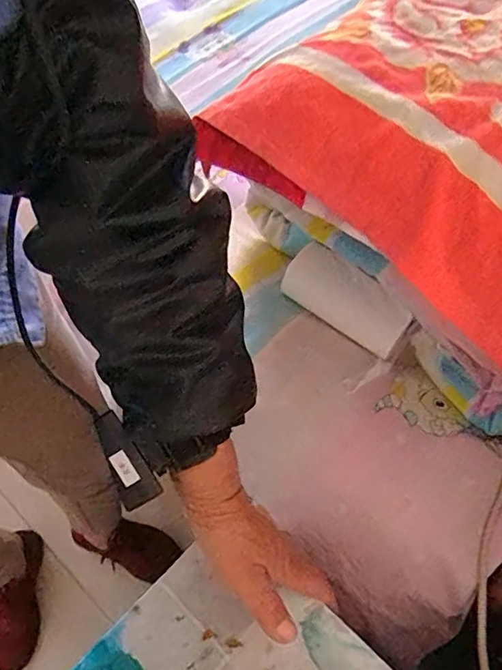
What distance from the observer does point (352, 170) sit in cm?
41.6

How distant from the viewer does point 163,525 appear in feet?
3.56

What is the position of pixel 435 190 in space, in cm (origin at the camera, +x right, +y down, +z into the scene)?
(13.4, -10.5, 39.1)

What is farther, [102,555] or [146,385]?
[102,555]

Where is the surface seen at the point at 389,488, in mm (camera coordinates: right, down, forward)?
(144, 158, 556)

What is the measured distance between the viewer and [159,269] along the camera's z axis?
31.9 centimetres

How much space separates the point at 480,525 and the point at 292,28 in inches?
36.99

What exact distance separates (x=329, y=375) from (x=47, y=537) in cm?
79.1

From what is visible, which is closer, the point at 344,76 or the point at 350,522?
the point at 344,76

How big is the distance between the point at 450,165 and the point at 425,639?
0.46m

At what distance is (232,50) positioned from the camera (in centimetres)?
108.7

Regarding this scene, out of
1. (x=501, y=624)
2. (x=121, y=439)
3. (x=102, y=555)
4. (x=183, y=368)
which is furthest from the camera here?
(x=102, y=555)

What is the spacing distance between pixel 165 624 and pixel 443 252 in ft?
1.14

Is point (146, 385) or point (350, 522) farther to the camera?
point (350, 522)

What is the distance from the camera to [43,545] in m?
1.10

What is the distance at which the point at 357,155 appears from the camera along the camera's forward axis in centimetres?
41.6

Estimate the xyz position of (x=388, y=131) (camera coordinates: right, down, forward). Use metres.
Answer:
(0.104, -0.155, 0.408)

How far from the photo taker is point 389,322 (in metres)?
0.61

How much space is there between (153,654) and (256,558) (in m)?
0.12

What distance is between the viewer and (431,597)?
52.7 centimetres

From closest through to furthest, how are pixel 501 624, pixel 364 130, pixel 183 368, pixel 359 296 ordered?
pixel 183 368 < pixel 364 130 < pixel 501 624 < pixel 359 296

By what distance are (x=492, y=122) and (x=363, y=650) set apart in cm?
40.0

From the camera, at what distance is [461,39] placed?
18.24 inches
